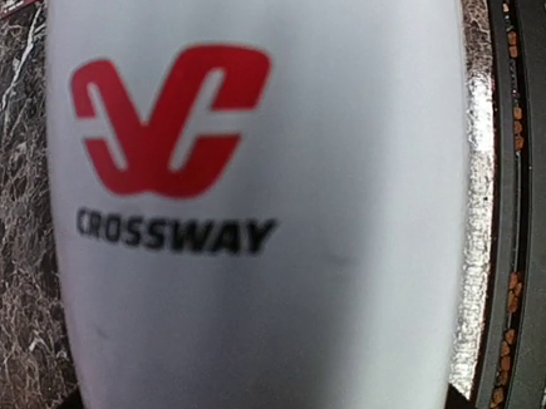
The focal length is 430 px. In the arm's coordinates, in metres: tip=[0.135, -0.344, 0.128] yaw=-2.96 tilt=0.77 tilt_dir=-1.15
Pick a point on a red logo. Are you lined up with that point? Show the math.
Red logo: at (147, 142)
Where the gripper would land, going straight down: (263, 371)
Error right in the image ≈ 0.001 m
Error up in the image ≈ 0.037 m
Image right, in the arm's axes = (cos(yaw), sin(yaw)) = (cos(-2.96), sin(-2.96)) = (-0.984, -0.181)
Image up, in the arm's axes = (-sin(yaw), cos(yaw)) = (0.181, -0.984)
Move = error right × image right + error up × image up = 0.001 × (-0.984, -0.181) + 0.037 × (0.181, -0.984) = (0.006, -0.037) m
New position = tip + move = (0.135, -0.344) + (0.006, -0.037) = (0.141, -0.381) m
Distance to move = √(0.006² + (-0.037)²) = 0.037 m
Lined up (within 0.02 m)? 0.037 ≥ 0.02, so no
